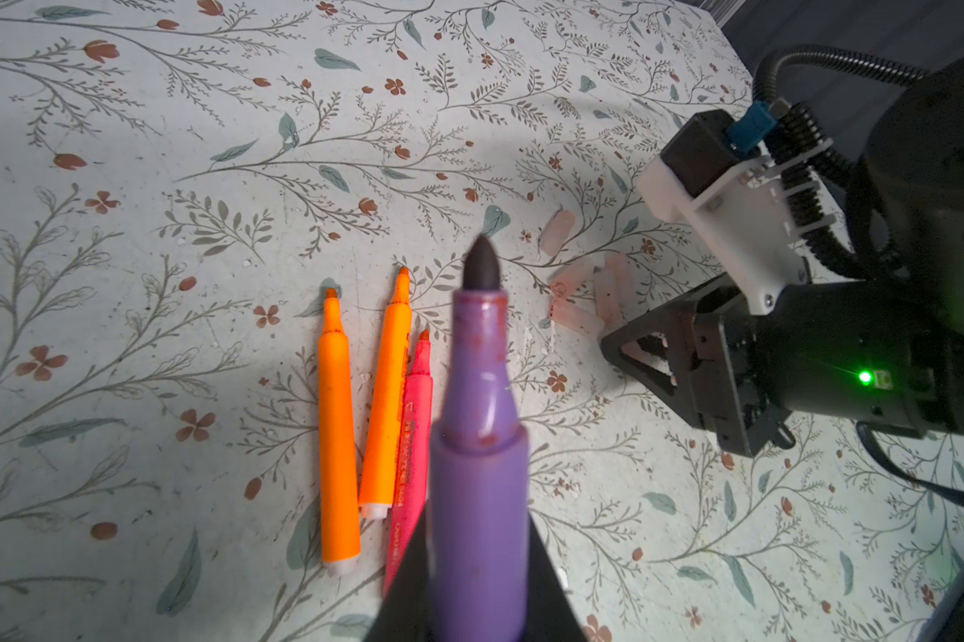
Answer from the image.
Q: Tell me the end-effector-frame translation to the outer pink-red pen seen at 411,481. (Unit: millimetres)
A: 27 to the left, 64 down, 61 forward
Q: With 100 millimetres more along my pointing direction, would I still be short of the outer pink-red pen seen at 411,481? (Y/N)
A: N
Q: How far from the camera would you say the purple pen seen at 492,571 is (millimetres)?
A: 51
